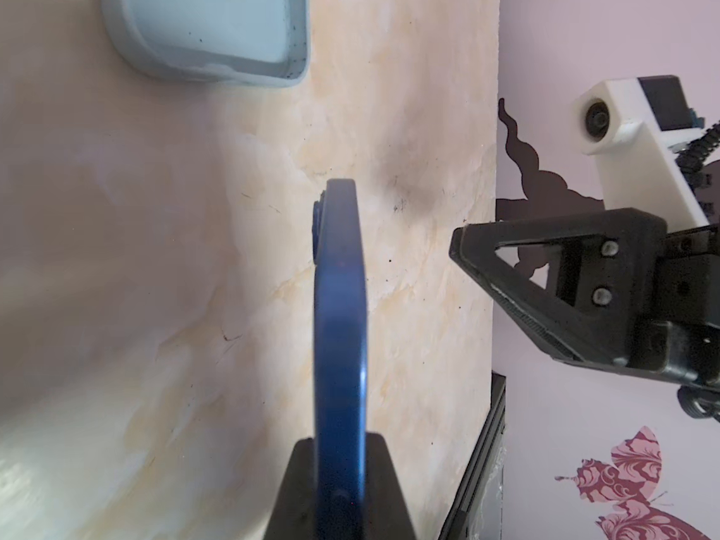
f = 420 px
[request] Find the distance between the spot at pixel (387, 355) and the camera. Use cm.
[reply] 26.9 centimetres.
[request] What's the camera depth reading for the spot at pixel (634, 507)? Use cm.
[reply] 60.2 centimetres.
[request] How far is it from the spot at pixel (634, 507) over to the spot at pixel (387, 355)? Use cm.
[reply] 52.5 centimetres.
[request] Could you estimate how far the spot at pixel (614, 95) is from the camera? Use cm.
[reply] 22.3 centimetres.
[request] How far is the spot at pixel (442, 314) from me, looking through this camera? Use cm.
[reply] 35.7 centimetres.
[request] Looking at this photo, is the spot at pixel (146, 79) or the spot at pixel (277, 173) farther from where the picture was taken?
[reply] The spot at pixel (277, 173).
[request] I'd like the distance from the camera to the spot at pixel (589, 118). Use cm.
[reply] 24.3 centimetres.
